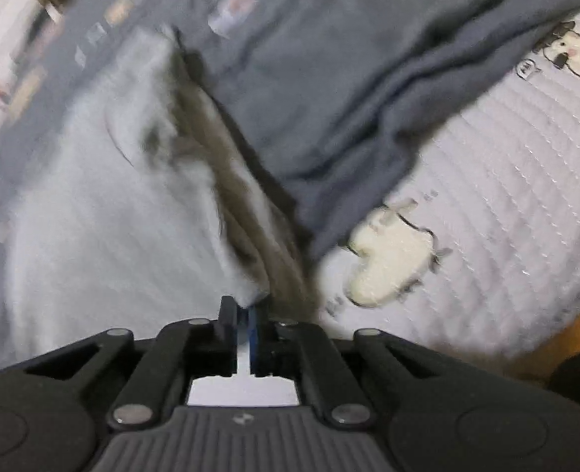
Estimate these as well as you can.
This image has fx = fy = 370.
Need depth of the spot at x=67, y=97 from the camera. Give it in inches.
18.6
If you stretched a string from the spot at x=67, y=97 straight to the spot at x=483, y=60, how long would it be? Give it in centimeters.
56.1
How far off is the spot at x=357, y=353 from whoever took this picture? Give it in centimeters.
8.9
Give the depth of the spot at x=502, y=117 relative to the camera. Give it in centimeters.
14.9
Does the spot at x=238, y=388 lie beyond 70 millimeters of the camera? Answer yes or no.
yes
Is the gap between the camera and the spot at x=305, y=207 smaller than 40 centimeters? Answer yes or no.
yes
